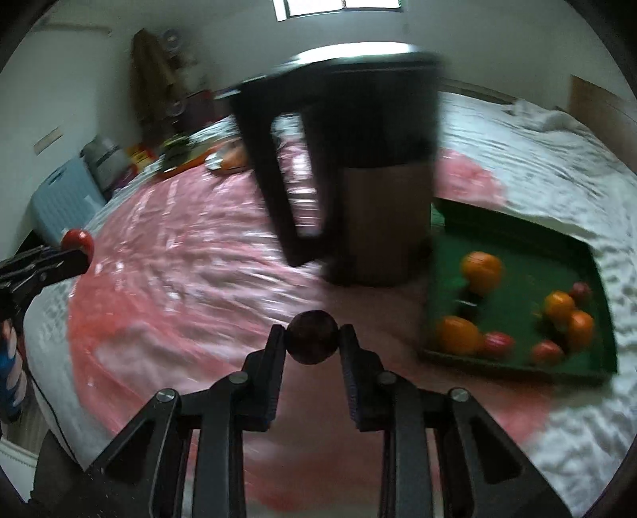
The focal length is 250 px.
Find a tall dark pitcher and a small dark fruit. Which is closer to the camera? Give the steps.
Tall dark pitcher: at (370, 167), depth ≈ 15.6 cm
Small dark fruit: at (313, 337), depth ≈ 11.0 cm
Depths: 11.0 < 15.6
Closer to the camera: small dark fruit
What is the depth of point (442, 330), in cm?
18.2
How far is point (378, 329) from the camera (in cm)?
21.8
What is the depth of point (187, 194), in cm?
42.6
